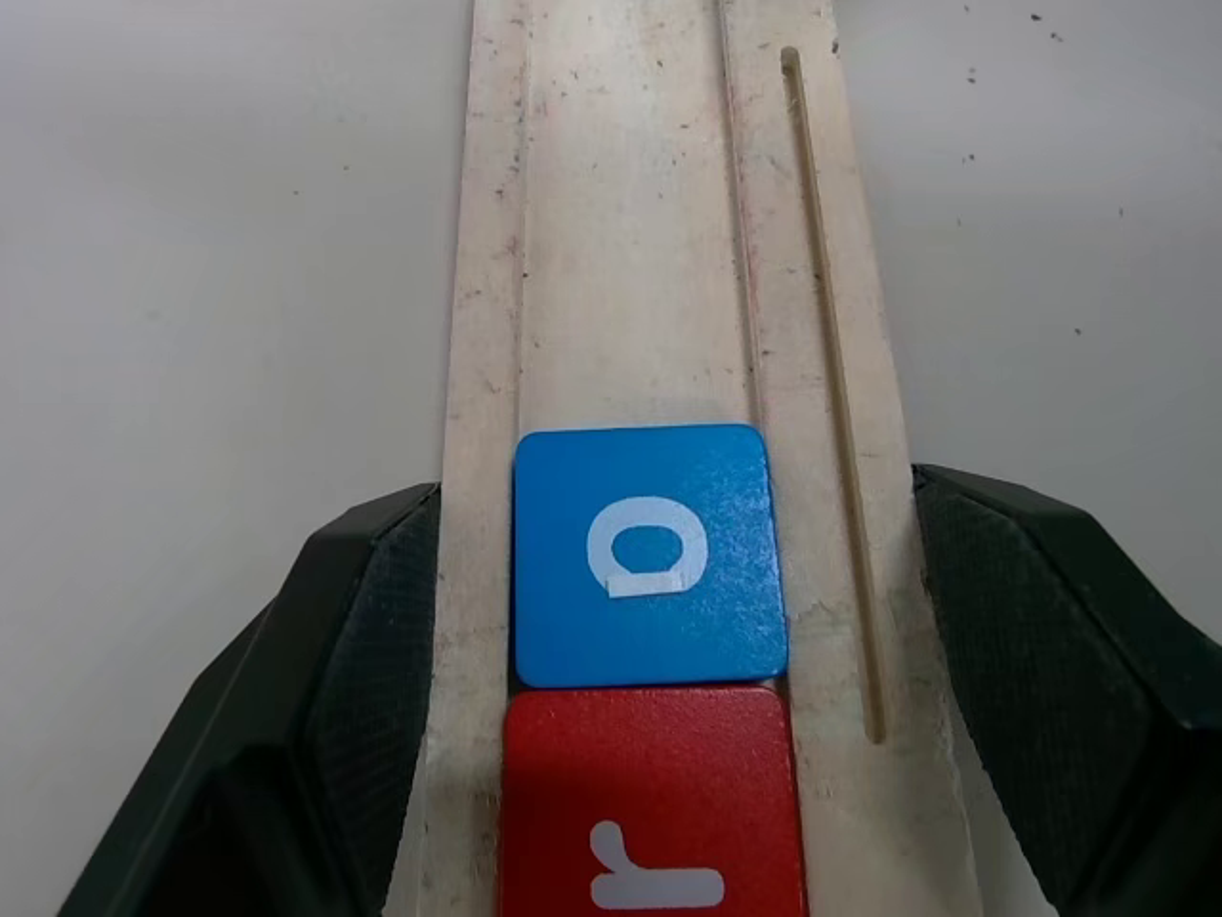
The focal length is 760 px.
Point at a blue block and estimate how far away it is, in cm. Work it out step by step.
Pixel: (646, 572)
Edge pixels: (514, 561), (775, 551)
Size in pixels = √((775 - 514)² + (561 - 551)²) = 261 px
Physical size ≈ 3.1 cm
Depth = focal length × physical size / size in pixels = 760 × 3.1 / 261 = 9.0 cm
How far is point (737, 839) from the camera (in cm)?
7.9
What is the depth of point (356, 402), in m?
0.103
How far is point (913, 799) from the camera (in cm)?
8.2
